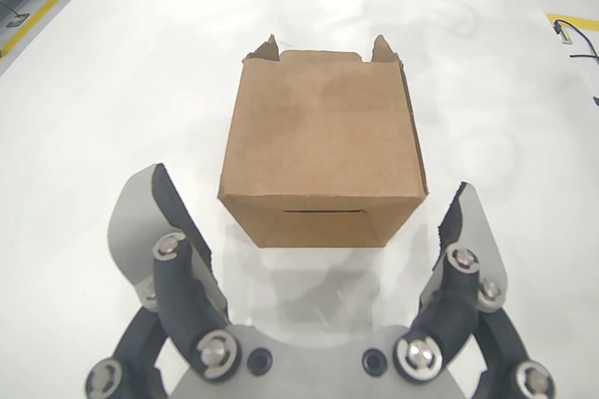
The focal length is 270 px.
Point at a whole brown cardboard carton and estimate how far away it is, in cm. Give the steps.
Location: (323, 164)
Endpoints: (228, 141), (418, 141)
Apparent size = 418 - 228 = 190 px
Physical size ≈ 7.9 cm
Distance = focal length × physical size / apparent size = 270 × 7.9 / 190 = 11.2 cm
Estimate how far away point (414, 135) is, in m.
0.114
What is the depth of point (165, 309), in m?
0.066
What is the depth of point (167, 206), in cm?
8.8
